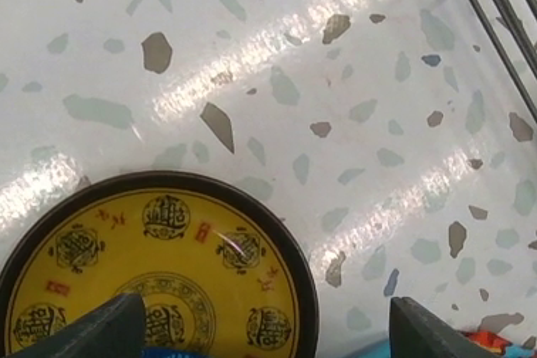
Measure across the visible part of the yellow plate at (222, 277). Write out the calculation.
Actual size ≈ 13.7 cm
Opposite edges: (9, 261), (310, 278)
Size in the image = √((310 - 9)² + (278 - 261)²) = 301 px
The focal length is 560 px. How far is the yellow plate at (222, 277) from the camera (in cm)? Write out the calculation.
Distance from the camera = focal length × actual size / size in the image = 560 × 13.7 / 301 = 25.5 cm
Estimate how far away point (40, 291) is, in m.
0.254
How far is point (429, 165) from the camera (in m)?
0.307
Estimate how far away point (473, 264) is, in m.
0.321
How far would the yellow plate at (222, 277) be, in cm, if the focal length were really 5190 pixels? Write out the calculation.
Distance from the camera = focal length × actual size / size in the image = 5190 × 13.7 / 301 = 236.2 cm
